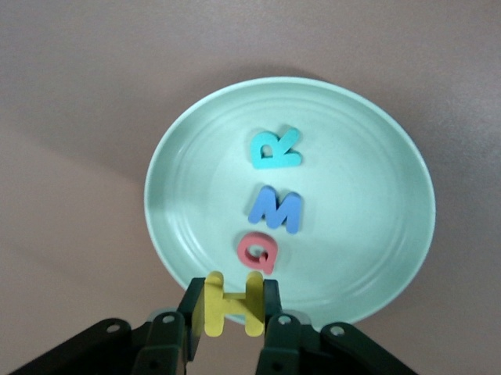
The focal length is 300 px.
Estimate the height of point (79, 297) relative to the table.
Approx. 0.0cm.

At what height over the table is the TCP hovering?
Approx. 9.0cm.

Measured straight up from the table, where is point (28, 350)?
Approx. 0.0cm.

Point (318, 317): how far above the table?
Approx. 2.3cm.

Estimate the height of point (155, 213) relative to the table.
Approx. 2.3cm.

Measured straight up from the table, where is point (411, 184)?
Approx. 1.8cm.

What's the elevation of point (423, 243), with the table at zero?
Approx. 2.7cm.

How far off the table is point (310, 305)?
Approx. 1.5cm.

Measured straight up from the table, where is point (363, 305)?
Approx. 2.5cm.

